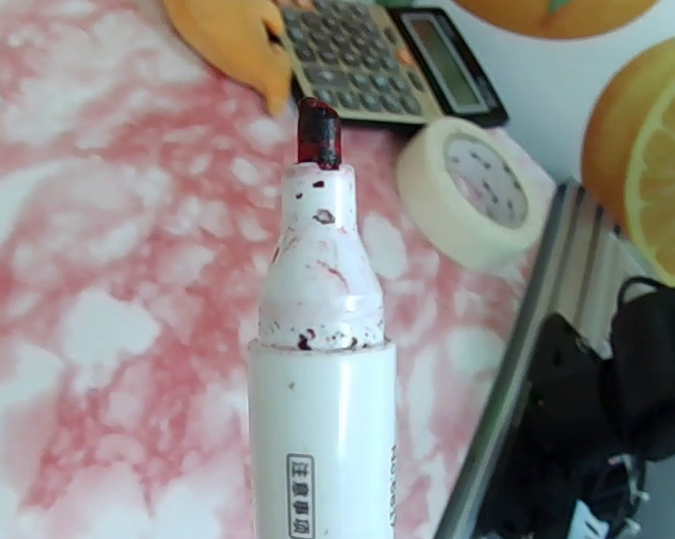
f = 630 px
- Tell me the distance between the calculator at (x=382, y=59) and the marker pen at (x=321, y=441).
- 46.7 centimeters
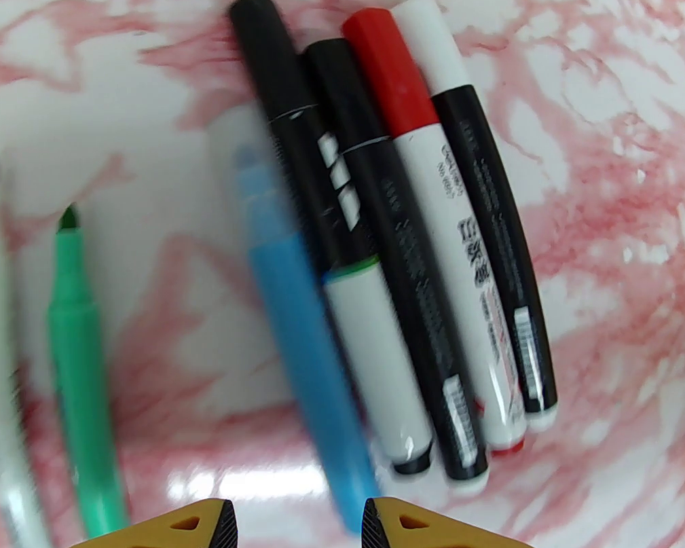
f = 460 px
- Tell me the distance between the surface at (x=183, y=193) and the black cap at (x=263, y=56).
- 4.3 centimeters
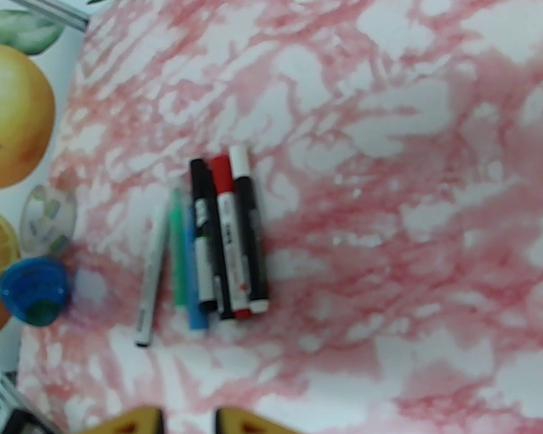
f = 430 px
- Tell me the distance between the surface at (x=343, y=292) and the red pen cap at (x=222, y=175).
- 15.0 centimeters
